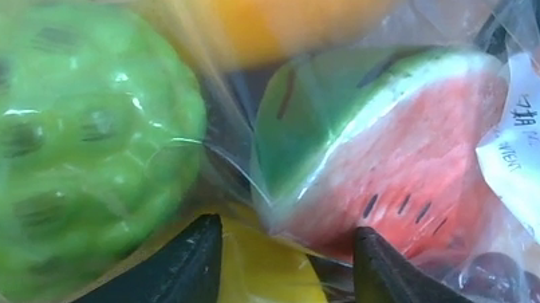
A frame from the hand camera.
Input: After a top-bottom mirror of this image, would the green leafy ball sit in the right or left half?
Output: left
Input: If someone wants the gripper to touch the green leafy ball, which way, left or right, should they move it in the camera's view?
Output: left
